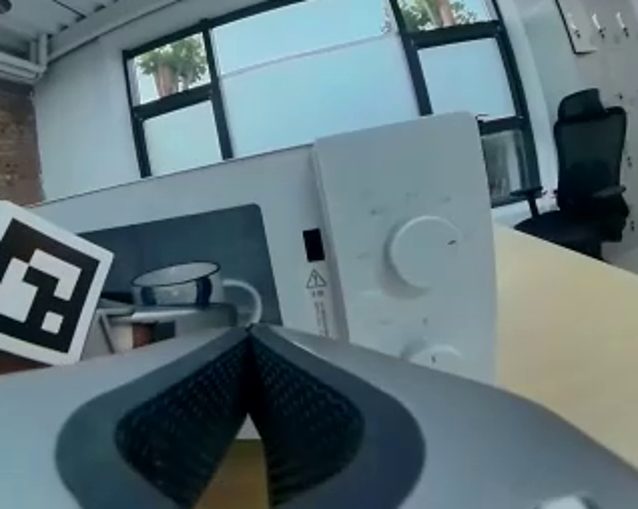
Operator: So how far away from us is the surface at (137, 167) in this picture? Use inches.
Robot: 90.9 inches from the camera.
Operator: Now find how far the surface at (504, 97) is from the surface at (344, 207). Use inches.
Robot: About 110.6 inches.
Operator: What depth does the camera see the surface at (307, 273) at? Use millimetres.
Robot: Depth: 217 millimetres.
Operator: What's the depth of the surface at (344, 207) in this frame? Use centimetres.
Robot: 17.5 centimetres or so.
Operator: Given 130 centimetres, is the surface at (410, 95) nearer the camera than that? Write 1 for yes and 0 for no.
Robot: 0
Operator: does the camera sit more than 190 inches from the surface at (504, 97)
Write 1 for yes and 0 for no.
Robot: 0
